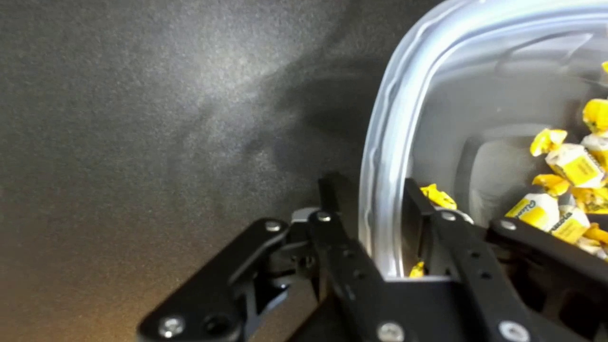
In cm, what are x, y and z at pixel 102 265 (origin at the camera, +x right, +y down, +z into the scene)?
(-11.7, 5.4, 20.0)

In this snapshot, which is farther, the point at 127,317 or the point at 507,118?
the point at 127,317

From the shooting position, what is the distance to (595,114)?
0.175 m

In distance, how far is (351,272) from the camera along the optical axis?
9.1 cm

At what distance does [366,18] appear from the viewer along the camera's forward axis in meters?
0.172

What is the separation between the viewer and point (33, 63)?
0.179 m

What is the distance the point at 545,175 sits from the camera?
0.185 metres

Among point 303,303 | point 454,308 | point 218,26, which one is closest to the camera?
point 454,308

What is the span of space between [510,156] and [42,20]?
0.825 ft

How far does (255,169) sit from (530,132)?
0.148m

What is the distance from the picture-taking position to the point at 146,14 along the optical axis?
174mm

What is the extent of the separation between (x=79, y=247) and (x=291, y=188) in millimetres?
126

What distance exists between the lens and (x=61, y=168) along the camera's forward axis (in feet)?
0.622

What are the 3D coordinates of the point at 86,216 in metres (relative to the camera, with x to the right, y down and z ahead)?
(-0.122, 0.025, 0.194)

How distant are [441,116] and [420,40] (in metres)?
0.052

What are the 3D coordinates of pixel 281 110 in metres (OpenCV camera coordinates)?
(-0.013, -0.032, 0.181)

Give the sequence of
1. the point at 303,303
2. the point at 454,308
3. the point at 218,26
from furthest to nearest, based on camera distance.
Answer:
the point at 303,303 > the point at 218,26 > the point at 454,308

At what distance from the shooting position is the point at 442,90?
18.2 centimetres

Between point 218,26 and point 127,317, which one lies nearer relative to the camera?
point 218,26

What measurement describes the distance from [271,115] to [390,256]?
9.2cm

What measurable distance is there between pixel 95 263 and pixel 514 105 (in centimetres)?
24.6

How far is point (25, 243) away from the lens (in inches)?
7.81

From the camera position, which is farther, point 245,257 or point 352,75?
point 352,75
